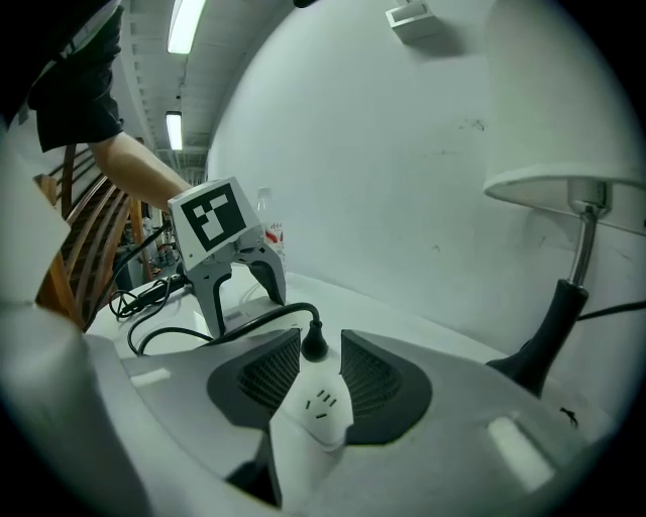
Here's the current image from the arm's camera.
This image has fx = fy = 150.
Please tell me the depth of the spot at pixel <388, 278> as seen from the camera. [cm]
26.5 centimetres
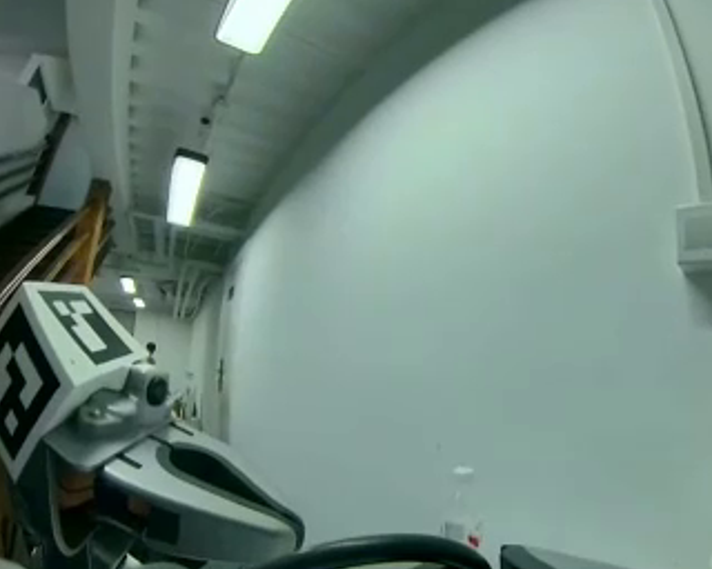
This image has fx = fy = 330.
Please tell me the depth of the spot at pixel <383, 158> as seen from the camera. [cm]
115.3 centimetres
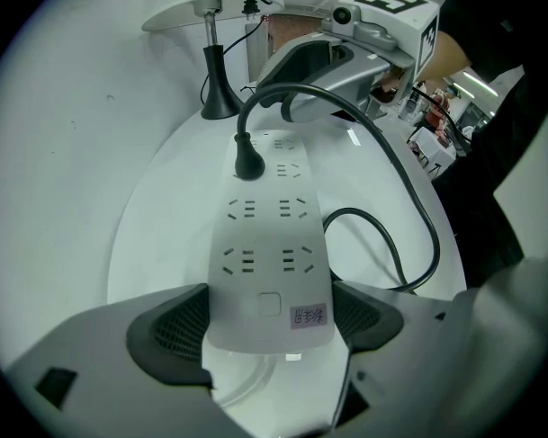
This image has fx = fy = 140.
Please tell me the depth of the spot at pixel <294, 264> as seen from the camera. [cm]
9.8 centimetres
